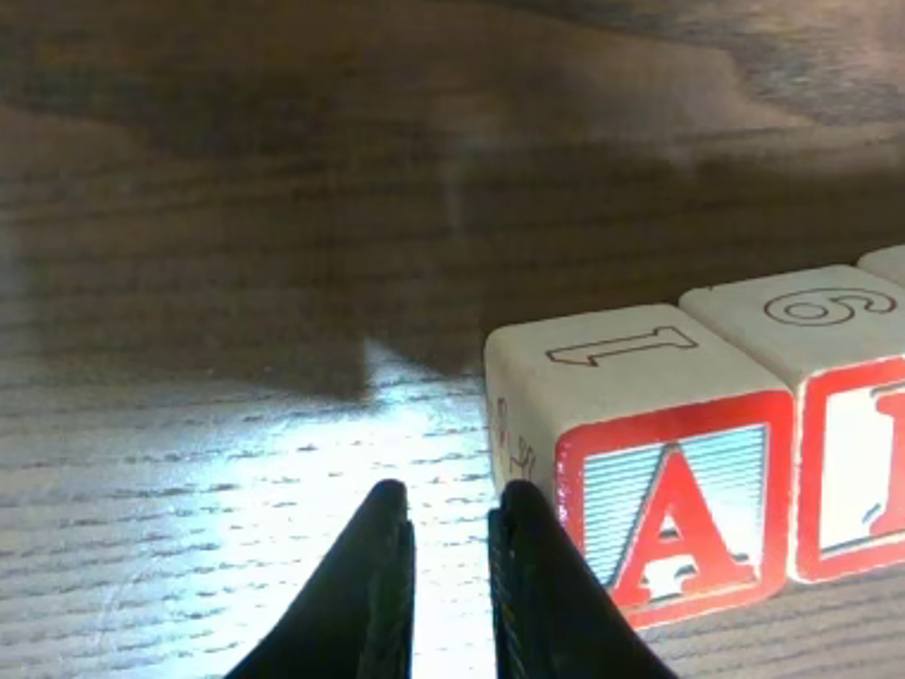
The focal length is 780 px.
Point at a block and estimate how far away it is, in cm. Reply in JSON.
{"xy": [894, 365], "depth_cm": 8.9}
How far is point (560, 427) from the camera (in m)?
0.083
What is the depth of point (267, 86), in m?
0.096
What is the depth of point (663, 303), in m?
0.113
